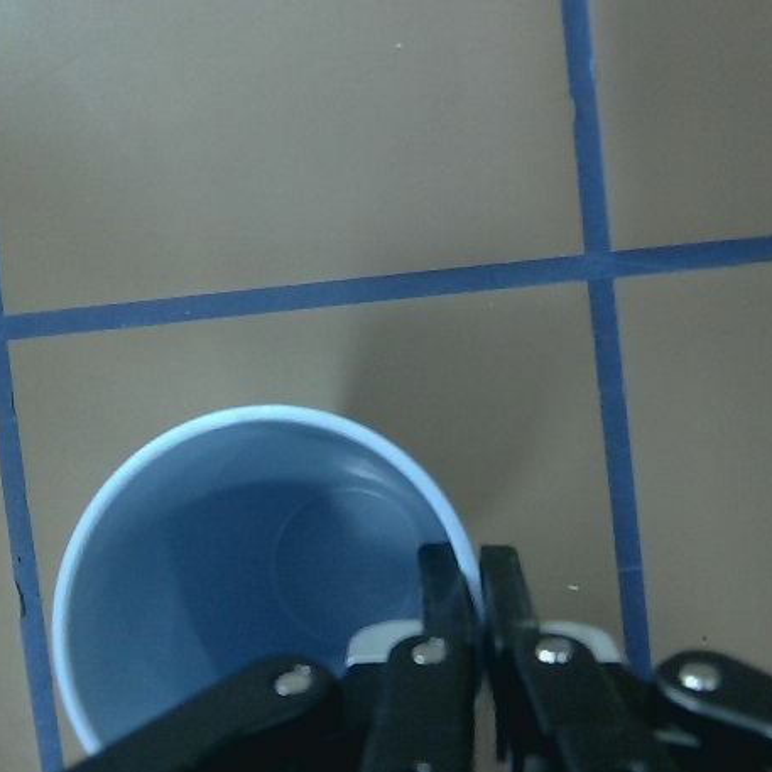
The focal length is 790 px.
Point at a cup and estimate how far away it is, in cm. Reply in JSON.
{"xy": [259, 532], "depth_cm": 22.1}
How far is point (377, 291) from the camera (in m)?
0.302
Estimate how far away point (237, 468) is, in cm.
19.2
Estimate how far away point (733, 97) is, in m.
0.290
